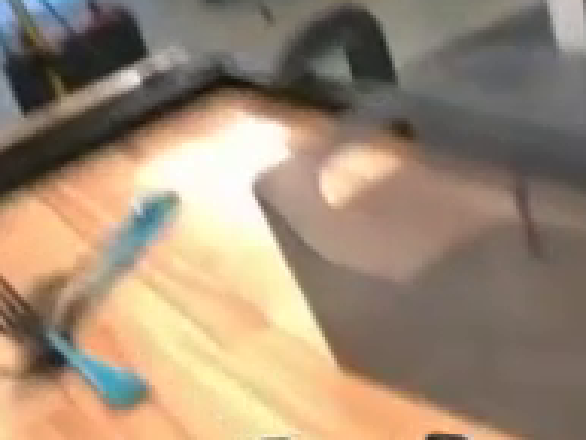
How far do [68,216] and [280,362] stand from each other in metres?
0.276

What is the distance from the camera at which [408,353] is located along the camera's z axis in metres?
0.352

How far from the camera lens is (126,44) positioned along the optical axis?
317.7 centimetres

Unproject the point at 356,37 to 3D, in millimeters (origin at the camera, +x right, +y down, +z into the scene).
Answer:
(46, -130, 725)

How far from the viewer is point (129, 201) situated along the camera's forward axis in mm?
642

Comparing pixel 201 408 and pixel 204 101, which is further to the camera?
pixel 204 101

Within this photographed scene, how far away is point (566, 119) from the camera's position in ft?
1.380

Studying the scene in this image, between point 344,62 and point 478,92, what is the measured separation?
311 mm

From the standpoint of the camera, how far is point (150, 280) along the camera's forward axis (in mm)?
527

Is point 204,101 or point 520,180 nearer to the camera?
point 520,180

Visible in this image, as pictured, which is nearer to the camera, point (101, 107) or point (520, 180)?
point (520, 180)

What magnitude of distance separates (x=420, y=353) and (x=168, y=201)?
0.303 metres

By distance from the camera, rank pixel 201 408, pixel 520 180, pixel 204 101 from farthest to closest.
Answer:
pixel 204 101 > pixel 520 180 > pixel 201 408

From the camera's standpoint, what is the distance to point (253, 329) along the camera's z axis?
0.448 meters

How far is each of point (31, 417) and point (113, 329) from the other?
0.068m

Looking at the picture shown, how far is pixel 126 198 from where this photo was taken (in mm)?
645

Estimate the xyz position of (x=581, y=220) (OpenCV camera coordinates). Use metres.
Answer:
(0.125, 0.001, 0.432)

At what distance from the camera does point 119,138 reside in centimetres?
75.6

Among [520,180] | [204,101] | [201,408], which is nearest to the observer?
[201,408]

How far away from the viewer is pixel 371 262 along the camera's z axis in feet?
1.279

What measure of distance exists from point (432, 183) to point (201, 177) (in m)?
0.252

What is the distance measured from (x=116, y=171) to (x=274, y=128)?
117mm

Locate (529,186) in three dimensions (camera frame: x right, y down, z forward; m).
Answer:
(0.104, -0.014, 0.439)
